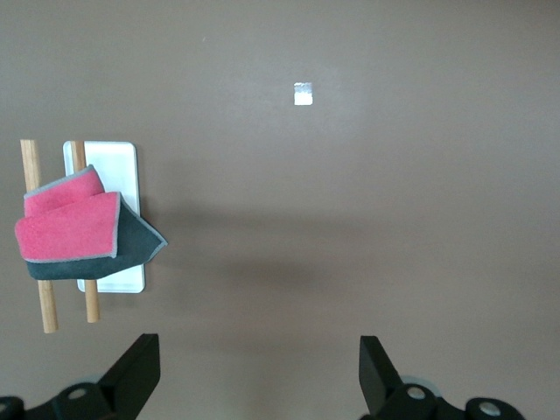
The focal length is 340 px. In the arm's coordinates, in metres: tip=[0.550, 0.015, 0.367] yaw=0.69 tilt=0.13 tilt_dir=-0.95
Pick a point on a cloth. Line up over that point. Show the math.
Cloth: at (74, 232)
Spot straight below the gripper: (278, 200)
Gap right in the image ≈ -0.248 m
Gap up in the image ≈ -0.012 m
Image right, in the arm's axes = (cos(yaw), sin(yaw)) = (cos(0.69), sin(0.69)) = (0.771, 0.637)
Image up, in the arm's axes = (-sin(yaw), cos(yaw)) = (-0.637, 0.771)
Move = gap right × image right + gap up × image up = -0.248 × (0.771, 0.637) + (-0.012) × (-0.637, 0.771) = (-0.184, -0.167) m
New position = tip + move = (0.550, 0.015) + (-0.184, -0.167) = (0.366, -0.152) m
Length of the move = √((-0.184)² + (-0.167)²) = 0.248 m
Lined up to begin with (within 0.02 m)? 0.248 ≥ 0.02, so no
